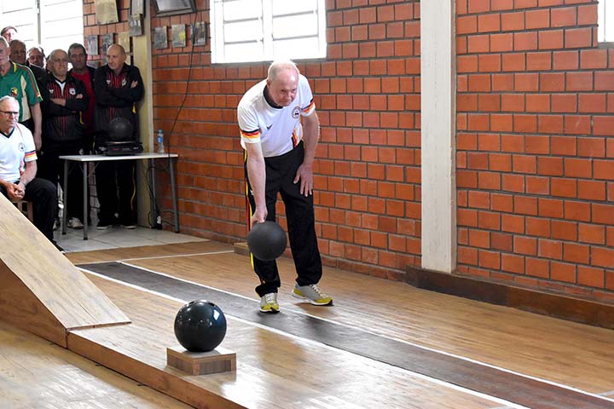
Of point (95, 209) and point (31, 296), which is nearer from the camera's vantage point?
point (31, 296)

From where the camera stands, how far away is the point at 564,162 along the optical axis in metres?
5.41

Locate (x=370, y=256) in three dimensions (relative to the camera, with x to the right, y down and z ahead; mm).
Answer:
(416, 338, 6824)

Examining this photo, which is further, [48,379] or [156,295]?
[156,295]

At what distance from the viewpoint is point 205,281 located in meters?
6.63

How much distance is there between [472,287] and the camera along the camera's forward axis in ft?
19.5

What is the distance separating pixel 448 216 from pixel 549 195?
30.2 inches

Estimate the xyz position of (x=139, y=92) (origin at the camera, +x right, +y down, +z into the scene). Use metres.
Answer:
(-1.49, -1.00, 9.30)

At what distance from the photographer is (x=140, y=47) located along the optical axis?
30.8 ft

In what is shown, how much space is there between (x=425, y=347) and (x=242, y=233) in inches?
143

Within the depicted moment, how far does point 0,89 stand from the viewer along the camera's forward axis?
8492 millimetres

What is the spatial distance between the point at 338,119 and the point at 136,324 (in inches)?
95.7

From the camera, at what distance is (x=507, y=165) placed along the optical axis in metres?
5.77

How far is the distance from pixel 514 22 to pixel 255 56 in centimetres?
279

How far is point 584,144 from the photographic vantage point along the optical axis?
5.29 m

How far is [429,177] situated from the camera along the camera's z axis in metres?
6.24

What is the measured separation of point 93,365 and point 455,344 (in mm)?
1652

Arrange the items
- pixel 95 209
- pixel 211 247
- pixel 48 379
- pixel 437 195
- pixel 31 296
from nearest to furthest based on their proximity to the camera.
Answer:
pixel 48 379
pixel 31 296
pixel 437 195
pixel 211 247
pixel 95 209

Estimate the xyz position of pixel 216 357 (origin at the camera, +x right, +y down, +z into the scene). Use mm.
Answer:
(-363, 613, 4172)

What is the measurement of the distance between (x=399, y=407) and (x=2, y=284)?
2.60m

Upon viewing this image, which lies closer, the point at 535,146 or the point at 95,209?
the point at 535,146

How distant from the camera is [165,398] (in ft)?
13.5

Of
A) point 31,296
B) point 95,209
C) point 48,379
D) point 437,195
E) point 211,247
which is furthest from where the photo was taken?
point 95,209
